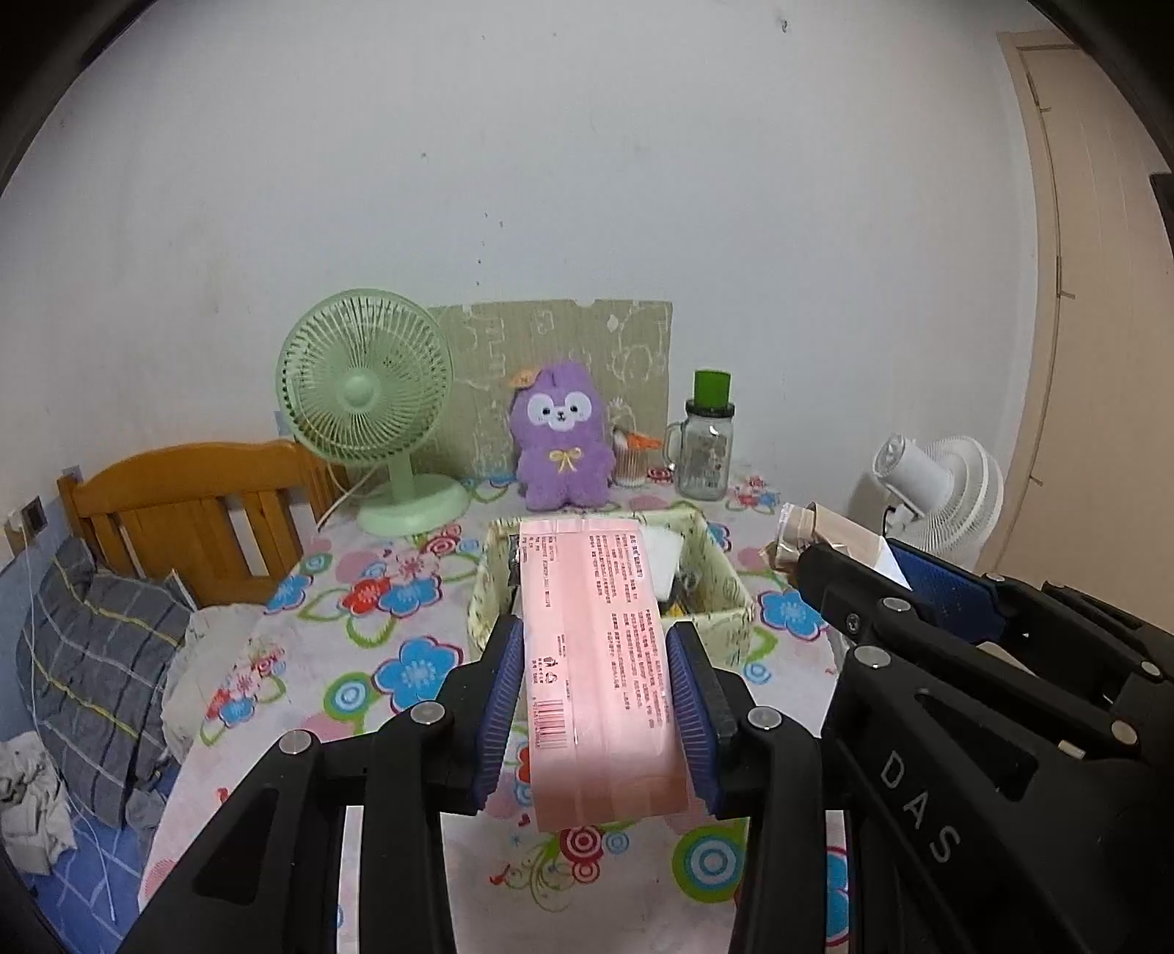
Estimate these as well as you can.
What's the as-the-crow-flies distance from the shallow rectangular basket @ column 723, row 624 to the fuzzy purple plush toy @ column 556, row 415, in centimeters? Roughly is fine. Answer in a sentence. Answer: The fuzzy purple plush toy @ column 556, row 415 lies at a distance from the shallow rectangular basket @ column 723, row 624 of about 42 centimeters.
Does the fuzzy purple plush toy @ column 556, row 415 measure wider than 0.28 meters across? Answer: No.
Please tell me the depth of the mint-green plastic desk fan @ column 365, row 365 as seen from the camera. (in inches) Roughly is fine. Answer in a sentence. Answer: From where the picture was taken, the mint-green plastic desk fan @ column 365, row 365 is about 17 inches away.
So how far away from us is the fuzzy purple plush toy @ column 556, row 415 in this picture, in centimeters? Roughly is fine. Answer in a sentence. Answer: From the viewpoint of this photo, the fuzzy purple plush toy @ column 556, row 415 is 62 centimeters away.
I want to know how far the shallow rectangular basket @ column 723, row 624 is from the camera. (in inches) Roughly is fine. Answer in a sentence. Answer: Measured from the camera, the shallow rectangular basket @ column 723, row 624 is 11 inches away.
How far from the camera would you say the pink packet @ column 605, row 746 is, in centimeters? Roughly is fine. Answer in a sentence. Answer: From the lens, the pink packet @ column 605, row 746 is about 10 centimeters away.
